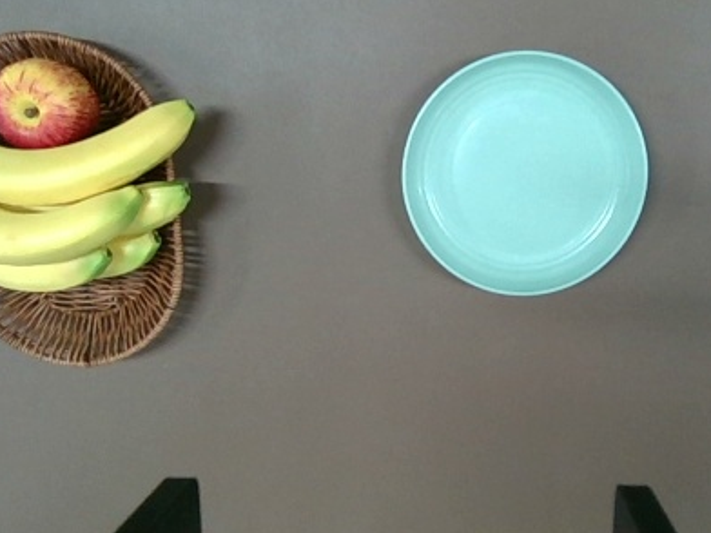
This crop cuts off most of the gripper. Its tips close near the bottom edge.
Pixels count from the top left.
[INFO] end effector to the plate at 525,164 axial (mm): 431
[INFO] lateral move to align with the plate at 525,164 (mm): right 70
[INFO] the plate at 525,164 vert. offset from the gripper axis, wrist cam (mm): up 103
